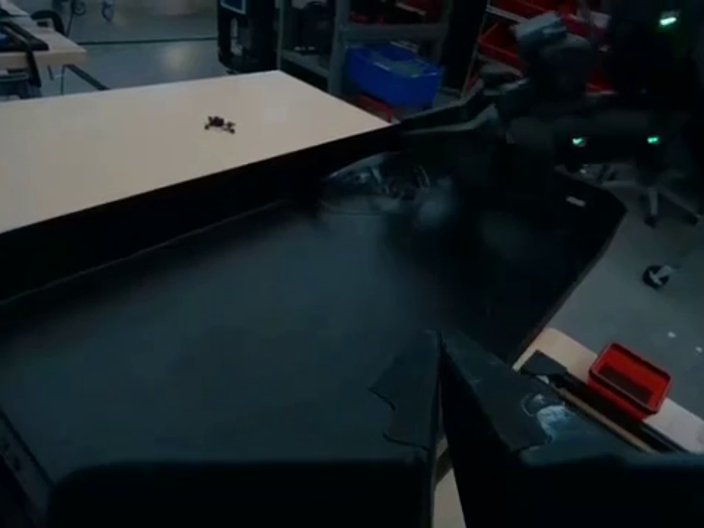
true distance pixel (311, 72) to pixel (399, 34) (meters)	0.72
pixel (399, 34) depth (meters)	3.50
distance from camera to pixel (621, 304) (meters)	2.25
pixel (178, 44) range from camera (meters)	4.23
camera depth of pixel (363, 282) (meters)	0.32
